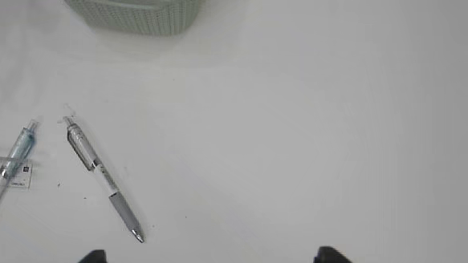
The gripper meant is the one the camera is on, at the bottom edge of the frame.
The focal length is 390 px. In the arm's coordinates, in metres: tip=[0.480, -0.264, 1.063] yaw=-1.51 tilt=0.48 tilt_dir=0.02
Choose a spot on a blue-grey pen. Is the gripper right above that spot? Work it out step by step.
Blue-grey pen: pixel (22, 146)
Going straight down, the gripper lands at: (197, 217)
Offset right in the image ≈ -0.173 m
Offset up in the image ≈ 0.073 m
Image right, in the arm's axes = (cos(yaw), sin(yaw)) = (cos(-1.51), sin(-1.51)) = (0.061, -0.998)
Image up, in the arm's axes = (-sin(yaw), cos(yaw)) = (0.998, 0.061)
Move = offset right × image right + offset up × image up = -0.173 × (0.061, -0.998) + 0.073 × (0.998, 0.061) = (0.062, 0.177) m
New position = tip + move = (0.480, -0.264) + (0.062, 0.177) = (0.542, -0.087) m
Distance to move = √(0.062² + 0.177²) = 0.188 m
Lined up (within 0.02 m)? 0.188 ≥ 0.02, so no
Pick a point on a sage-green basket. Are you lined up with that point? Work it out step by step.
Sage-green basket: pixel (161, 18)
Going straight down, the gripper lands at: (197, 217)
Offset right in the image ≈ -0.033 m
Offset up in the image ≈ 0.188 m
Image right, in the arm's axes = (cos(yaw), sin(yaw)) = (cos(-1.51), sin(-1.51)) = (0.061, -0.998)
Image up, in the arm's axes = (-sin(yaw), cos(yaw)) = (0.998, 0.061)
Move = offset right × image right + offset up × image up = -0.033 × (0.061, -0.998) + 0.188 × (0.998, 0.061) = (0.186, 0.044) m
New position = tip + move = (0.480, -0.264) + (0.186, 0.044) = (0.666, -0.220) m
Distance to move = √(0.186² + 0.044²) = 0.191 m
Lined up (within 0.02 m)? 0.191 ≥ 0.02, so no
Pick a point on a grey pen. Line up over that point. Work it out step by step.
Grey pen: pixel (76, 136)
Going straight down, the gripper lands at: (197, 217)
Offset right in the image ≈ -0.120 m
Offset up in the image ≈ 0.082 m
Image right, in the arm's axes = (cos(yaw), sin(yaw)) = (cos(-1.51), sin(-1.51)) = (0.061, -0.998)
Image up, in the arm's axes = (-sin(yaw), cos(yaw)) = (0.998, 0.061)
Move = offset right × image right + offset up × image up = -0.120 × (0.061, -0.998) + 0.082 × (0.998, 0.061) = (0.075, 0.125) m
New position = tip + move = (0.480, -0.264) + (0.075, 0.125) = (0.555, -0.139) m
Distance to move = √(0.075² + 0.125²) = 0.146 m
Lined up before moving (within 0.02 m)? 0.146 ≥ 0.02, so no
